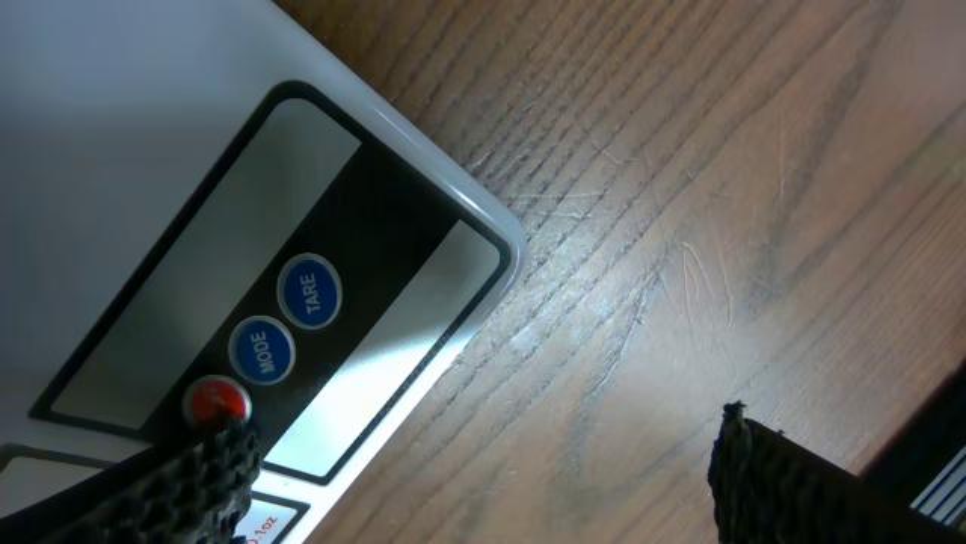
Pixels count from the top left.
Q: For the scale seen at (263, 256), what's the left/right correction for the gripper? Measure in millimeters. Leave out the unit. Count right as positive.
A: -36
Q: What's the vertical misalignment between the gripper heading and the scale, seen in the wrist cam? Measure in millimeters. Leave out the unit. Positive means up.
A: 39
